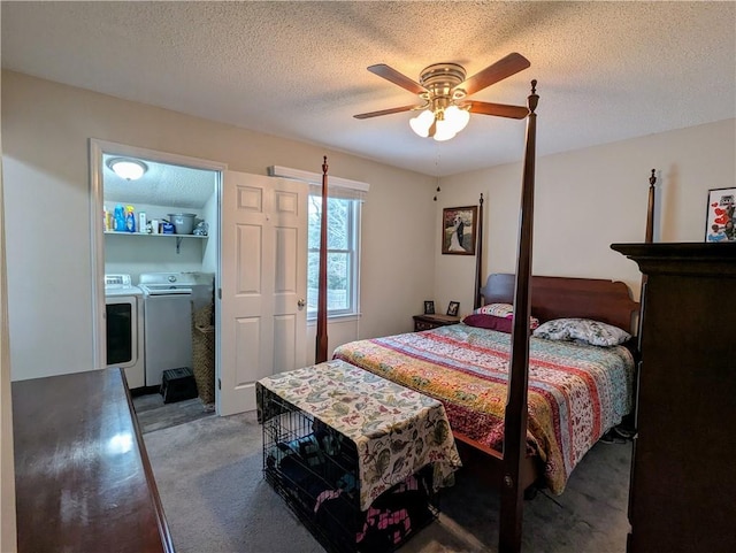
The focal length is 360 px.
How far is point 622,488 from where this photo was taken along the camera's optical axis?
2.18 m

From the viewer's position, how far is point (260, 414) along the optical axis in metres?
2.10

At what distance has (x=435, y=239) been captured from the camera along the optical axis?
480 centimetres

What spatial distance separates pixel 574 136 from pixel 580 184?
535mm

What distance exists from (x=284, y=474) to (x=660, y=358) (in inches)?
76.1

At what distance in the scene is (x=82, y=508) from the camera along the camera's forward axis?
85 centimetres

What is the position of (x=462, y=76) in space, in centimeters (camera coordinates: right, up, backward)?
(54, 114, -204)

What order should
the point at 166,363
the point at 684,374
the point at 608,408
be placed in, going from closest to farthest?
1. the point at 684,374
2. the point at 608,408
3. the point at 166,363

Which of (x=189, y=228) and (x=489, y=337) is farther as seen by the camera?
(x=189, y=228)

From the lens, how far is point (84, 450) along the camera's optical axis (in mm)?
1089

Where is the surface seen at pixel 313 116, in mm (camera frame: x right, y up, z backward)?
(-427, 1248, -2812)

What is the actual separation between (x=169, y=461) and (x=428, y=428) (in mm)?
1752

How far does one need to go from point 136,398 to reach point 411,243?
3.34 meters

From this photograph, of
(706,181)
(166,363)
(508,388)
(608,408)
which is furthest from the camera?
(166,363)

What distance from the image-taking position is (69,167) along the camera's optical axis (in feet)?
7.77

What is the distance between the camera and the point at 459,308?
14.8ft

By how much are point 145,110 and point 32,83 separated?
0.60 metres

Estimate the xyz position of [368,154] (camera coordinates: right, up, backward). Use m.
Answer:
(0.01, 1.30, -3.83)

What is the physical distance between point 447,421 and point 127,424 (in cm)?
138

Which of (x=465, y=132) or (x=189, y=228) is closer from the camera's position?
(x=465, y=132)

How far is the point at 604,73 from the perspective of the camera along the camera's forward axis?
2.07 metres

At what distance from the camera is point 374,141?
11.1 ft

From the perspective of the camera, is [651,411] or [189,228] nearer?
[651,411]
